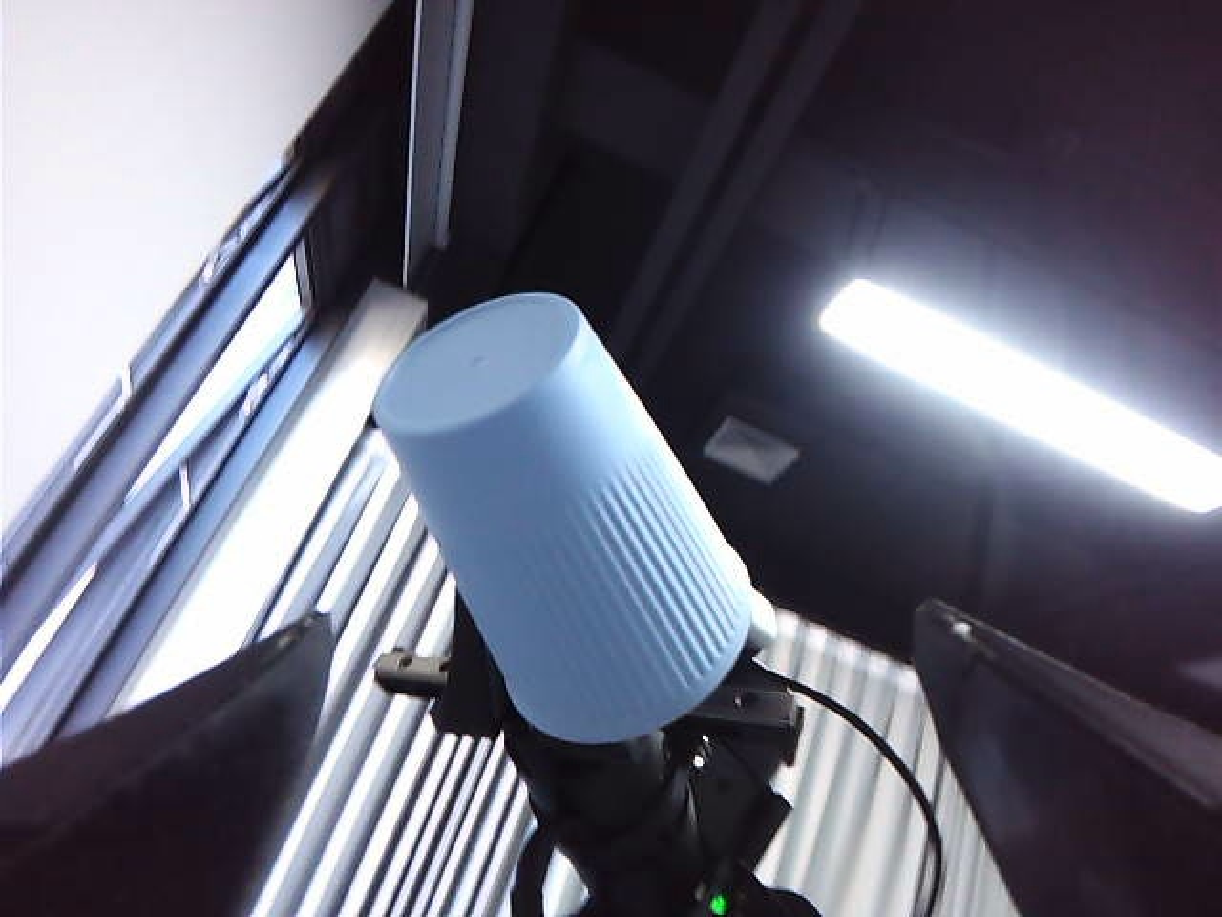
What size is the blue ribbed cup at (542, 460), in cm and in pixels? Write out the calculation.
Physical size ~ 12.9 cm
Edges: (467, 310), (671, 718)
Apparent size = sqrt((671 - 467)**2 + (718 - 310)**2) = 456 px
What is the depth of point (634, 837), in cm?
35.1
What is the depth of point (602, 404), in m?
0.222
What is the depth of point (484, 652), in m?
0.328
